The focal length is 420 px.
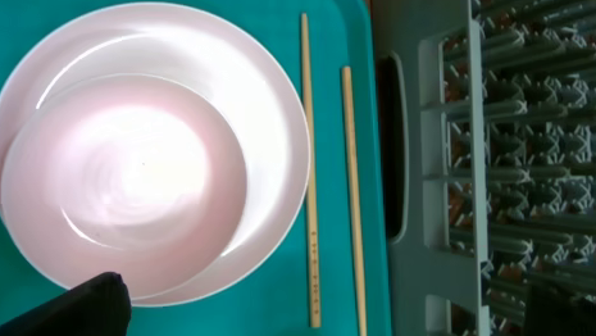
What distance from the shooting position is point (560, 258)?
1.391 feet

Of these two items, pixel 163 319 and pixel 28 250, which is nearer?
pixel 28 250

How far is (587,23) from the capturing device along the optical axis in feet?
1.45

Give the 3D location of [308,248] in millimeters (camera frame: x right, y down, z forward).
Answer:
(9, 60, 319)

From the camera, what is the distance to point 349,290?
1.099ft

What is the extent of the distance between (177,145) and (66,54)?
0.08m

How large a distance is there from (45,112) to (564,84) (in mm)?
490

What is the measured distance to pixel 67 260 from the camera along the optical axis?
24.8 cm

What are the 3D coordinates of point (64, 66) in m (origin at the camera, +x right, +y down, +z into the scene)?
(-0.135, -0.060, 0.248)

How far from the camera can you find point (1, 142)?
0.23 m

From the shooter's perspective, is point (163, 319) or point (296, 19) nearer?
point (163, 319)

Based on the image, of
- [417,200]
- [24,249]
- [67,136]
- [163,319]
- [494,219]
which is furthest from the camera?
[494,219]

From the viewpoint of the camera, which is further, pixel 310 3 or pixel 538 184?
pixel 538 184

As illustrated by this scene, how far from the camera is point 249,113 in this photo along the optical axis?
11.74 inches

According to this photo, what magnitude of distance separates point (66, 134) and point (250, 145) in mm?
113

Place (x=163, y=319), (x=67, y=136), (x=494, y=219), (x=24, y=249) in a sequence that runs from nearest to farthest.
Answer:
(x=24, y=249) < (x=67, y=136) < (x=163, y=319) < (x=494, y=219)

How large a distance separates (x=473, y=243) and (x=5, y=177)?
0.903ft

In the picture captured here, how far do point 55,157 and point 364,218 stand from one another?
0.714ft

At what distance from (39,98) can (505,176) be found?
1.024 feet

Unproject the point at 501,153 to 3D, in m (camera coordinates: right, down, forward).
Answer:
(0.200, -0.014, 0.394)

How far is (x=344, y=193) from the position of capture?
33.3 centimetres

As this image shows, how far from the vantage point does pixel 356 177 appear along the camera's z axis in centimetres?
33.5

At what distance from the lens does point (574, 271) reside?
1.379ft
